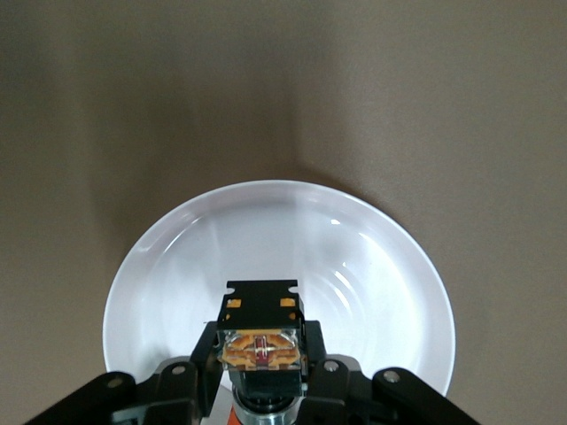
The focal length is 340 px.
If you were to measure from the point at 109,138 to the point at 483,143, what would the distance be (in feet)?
0.635

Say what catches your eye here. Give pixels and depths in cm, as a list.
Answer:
- orange switch (263, 332): 13.4 cm

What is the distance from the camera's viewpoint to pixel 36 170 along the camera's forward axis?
0.182 meters

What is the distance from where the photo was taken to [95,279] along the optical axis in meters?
0.194

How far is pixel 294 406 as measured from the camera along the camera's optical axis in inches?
5.97

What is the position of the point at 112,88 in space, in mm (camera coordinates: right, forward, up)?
(-88, 173, 64)

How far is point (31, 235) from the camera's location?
18.9 cm

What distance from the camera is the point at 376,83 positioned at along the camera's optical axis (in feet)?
0.557

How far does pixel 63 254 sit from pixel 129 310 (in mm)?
50

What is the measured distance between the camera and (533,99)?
17.0 cm

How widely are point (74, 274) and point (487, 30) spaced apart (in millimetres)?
251

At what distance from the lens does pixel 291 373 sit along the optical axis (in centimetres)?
14.1

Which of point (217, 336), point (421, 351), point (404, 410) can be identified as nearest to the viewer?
point (404, 410)

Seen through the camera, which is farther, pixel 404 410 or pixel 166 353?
pixel 166 353

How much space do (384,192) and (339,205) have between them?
0.027m

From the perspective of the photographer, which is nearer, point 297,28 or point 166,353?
point 297,28

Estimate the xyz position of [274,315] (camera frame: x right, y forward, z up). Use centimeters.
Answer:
(-0.5, 14.0, -4.2)

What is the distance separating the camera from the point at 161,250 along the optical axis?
0.180 m
